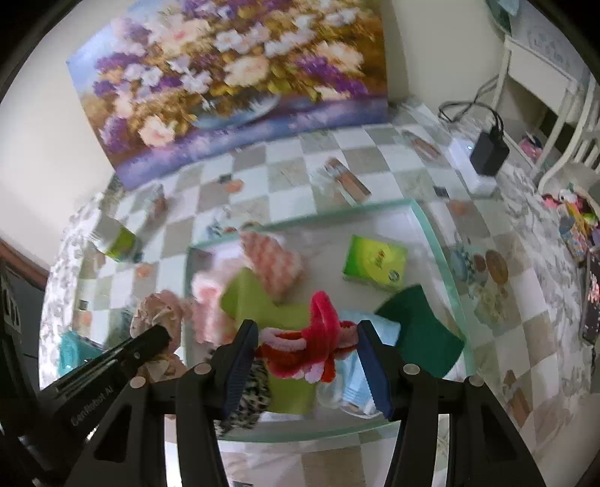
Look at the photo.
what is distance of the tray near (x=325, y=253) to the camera Along the camera's viewing axis, the tray near (x=325, y=253) is 26.5 centimeters out.
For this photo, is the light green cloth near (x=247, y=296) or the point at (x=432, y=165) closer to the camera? Of the light green cloth near (x=247, y=296) and the point at (x=432, y=165), the lower depth value goes to the light green cloth near (x=247, y=296).
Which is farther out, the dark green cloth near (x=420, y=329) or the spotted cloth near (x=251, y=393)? As for the dark green cloth near (x=420, y=329) and the spotted cloth near (x=251, y=393), the farther away is the dark green cloth.
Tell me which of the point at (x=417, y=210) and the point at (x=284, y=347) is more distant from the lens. Given the point at (x=417, y=210) and the point at (x=284, y=347), the farther one from the lens is the point at (x=417, y=210).
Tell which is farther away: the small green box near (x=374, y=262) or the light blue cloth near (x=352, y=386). Between the small green box near (x=374, y=262) and the light blue cloth near (x=352, y=386), the object deeper in the scene is the small green box.
